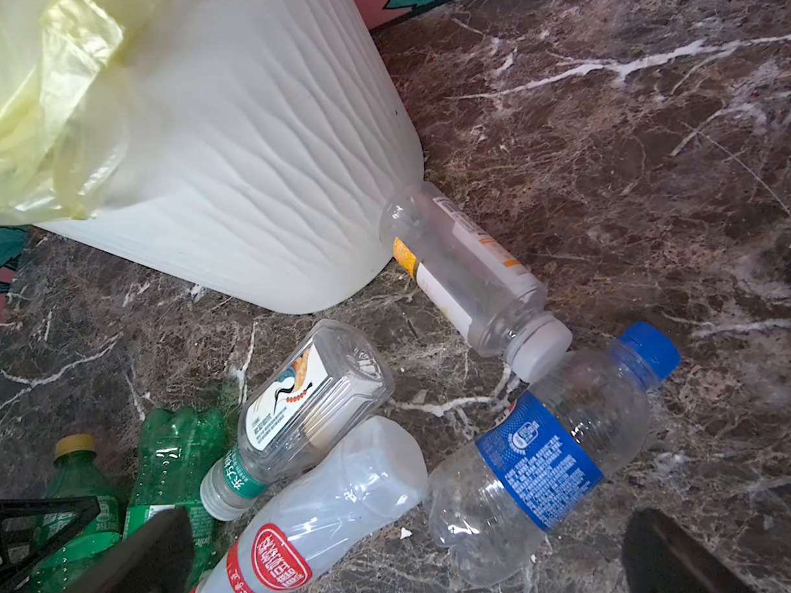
To decrease the gap between the red-label bottle @ (313,528) and the orange-label bottle @ (467,279) by moving only the red-label bottle @ (313,528), do I sweep it right or left in the image?
=> right
Which would survive longer if the image were gradually cropped from the right: the blue-cap bottle @ (541,460) or the red-label bottle @ (313,528)?
=> the red-label bottle
Sliding the blue-cap bottle @ (541,460) straight sideways out of the frame, which way is the longer trip, right or left?
=> left
In the camera view, which side of the orange-label bottle @ (467,279), right or left, faces toward the gripper?
=> left
